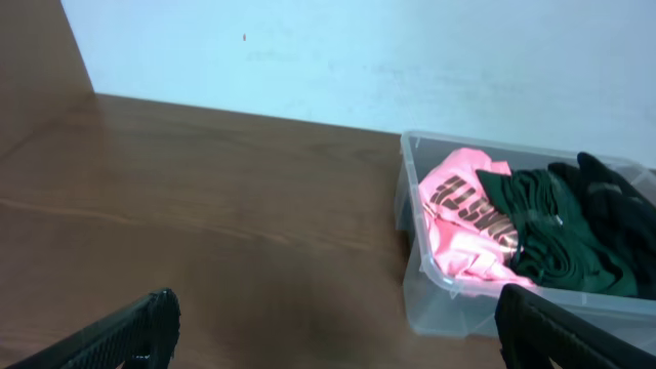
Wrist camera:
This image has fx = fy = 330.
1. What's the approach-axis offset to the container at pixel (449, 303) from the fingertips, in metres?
About 0.186 metres
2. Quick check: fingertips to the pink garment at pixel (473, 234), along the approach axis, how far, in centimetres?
About 23.1 centimetres
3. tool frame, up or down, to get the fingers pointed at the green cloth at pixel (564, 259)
Down
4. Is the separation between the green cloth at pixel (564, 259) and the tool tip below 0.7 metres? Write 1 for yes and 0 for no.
1
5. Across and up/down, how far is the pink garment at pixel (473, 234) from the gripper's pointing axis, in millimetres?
Right by 156 millimetres and down by 135 millimetres
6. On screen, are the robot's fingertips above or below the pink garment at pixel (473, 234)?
Below
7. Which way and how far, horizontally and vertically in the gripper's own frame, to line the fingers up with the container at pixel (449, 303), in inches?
Right by 4.9 inches and down by 7.5 inches
